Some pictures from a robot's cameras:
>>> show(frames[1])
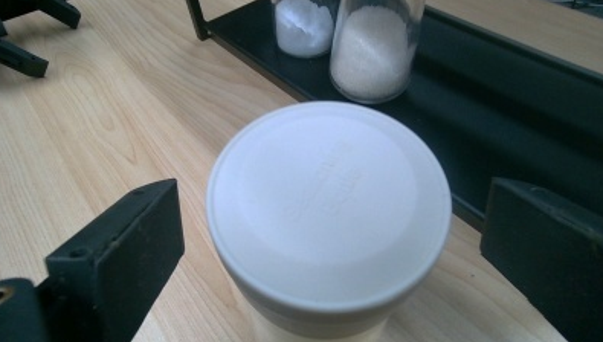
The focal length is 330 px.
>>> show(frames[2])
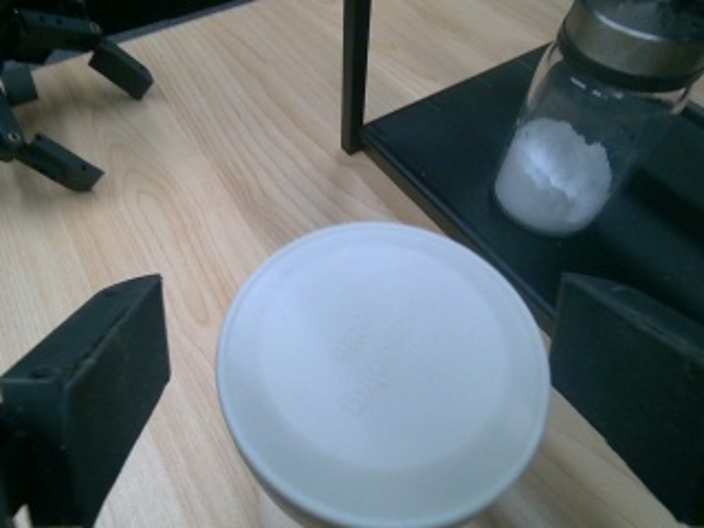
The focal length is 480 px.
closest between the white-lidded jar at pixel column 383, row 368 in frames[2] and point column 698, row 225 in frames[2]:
The white-lidded jar at pixel column 383, row 368 in frames[2]
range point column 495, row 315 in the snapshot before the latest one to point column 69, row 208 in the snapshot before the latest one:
26cm
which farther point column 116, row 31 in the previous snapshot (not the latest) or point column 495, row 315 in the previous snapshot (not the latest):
Point column 116, row 31 in the previous snapshot (not the latest)
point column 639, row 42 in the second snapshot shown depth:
17cm
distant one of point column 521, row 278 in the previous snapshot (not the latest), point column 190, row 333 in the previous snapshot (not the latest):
Point column 190, row 333 in the previous snapshot (not the latest)
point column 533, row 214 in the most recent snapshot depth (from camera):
24cm
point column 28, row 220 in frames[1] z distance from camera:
22cm
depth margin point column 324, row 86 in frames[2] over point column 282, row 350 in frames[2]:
25cm
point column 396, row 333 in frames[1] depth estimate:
16cm
